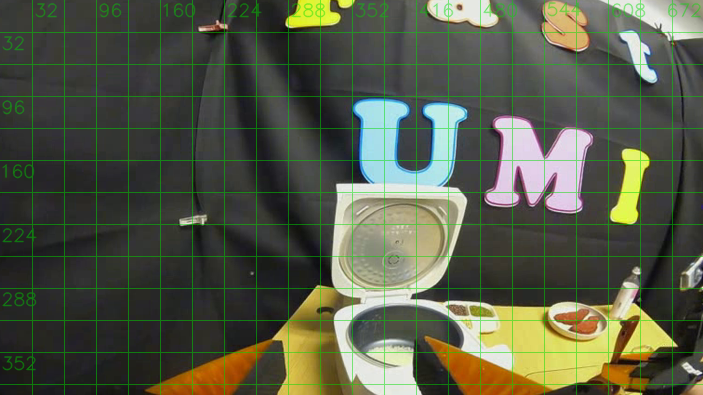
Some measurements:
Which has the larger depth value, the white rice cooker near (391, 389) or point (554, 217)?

Point (554, 217) lies farther out.

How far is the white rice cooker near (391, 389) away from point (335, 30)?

It comes to 1006 millimeters.

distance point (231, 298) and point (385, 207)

786 millimeters

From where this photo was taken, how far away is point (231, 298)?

Its depth is about 954 millimeters.

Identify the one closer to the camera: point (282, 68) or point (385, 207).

It looks like point (385, 207) is nearer.

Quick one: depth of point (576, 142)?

Depth: 733 millimeters.

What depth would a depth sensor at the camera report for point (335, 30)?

About 796 millimeters.

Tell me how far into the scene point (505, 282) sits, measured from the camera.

Close to 835 millimeters.

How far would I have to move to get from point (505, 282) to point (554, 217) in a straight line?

Best guess: 288 millimeters.

